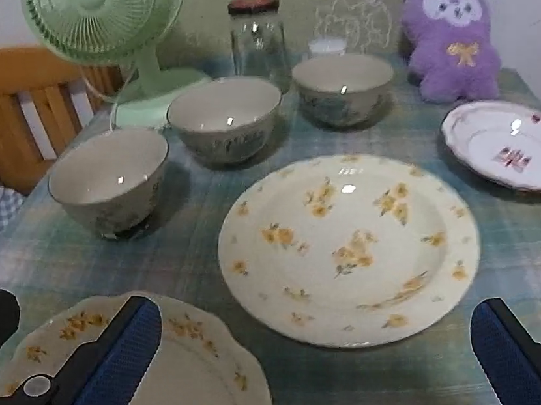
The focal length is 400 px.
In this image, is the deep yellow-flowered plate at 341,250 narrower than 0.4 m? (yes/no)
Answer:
Yes.
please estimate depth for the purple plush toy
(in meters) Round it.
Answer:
Around 0.50 m.
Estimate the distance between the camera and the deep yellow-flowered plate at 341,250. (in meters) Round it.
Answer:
Around 0.33 m.
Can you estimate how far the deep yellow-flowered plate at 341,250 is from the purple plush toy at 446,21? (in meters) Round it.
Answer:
Around 0.37 m.
